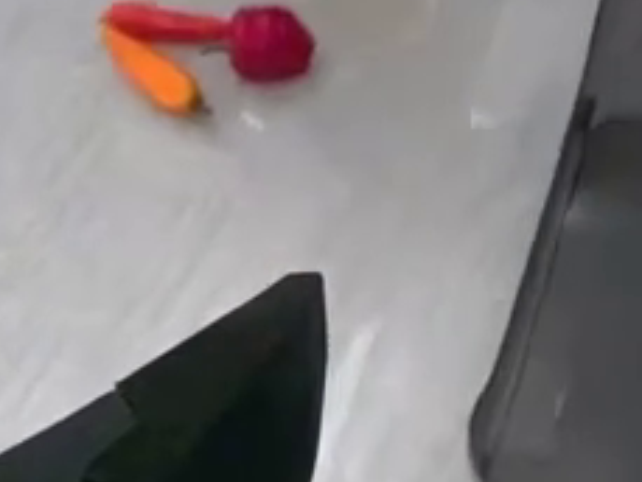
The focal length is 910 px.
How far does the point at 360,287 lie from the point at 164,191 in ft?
0.29

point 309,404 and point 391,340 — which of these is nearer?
point 309,404

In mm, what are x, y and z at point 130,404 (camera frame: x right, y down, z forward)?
(-15, 13, 76)

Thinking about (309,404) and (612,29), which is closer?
(309,404)

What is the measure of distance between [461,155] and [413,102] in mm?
32

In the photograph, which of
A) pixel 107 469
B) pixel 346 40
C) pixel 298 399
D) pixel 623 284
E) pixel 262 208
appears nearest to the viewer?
pixel 107 469

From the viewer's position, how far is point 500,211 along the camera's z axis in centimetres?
34.8

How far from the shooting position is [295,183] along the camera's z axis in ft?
1.18

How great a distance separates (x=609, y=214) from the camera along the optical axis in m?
0.34

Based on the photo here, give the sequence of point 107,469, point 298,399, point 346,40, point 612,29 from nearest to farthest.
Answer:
point 107,469 < point 298,399 < point 612,29 < point 346,40

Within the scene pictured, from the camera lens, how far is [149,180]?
36.6 centimetres

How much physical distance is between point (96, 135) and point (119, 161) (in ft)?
0.05

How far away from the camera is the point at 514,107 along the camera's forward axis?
36.7cm

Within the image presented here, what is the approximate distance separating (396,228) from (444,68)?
0.08 meters

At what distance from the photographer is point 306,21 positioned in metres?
0.40

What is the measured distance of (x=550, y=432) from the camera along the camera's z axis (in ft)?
1.01

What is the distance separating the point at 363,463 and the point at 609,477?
0.08 metres

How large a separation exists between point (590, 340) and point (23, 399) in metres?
0.20

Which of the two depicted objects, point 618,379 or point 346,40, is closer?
point 618,379

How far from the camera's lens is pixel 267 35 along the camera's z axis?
0.37 metres

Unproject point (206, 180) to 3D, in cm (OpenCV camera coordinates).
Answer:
(-4.4, -2.4, 36.4)

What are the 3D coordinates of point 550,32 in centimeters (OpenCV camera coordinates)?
(10.0, -9.1, 38.3)

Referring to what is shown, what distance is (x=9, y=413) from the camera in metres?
0.33
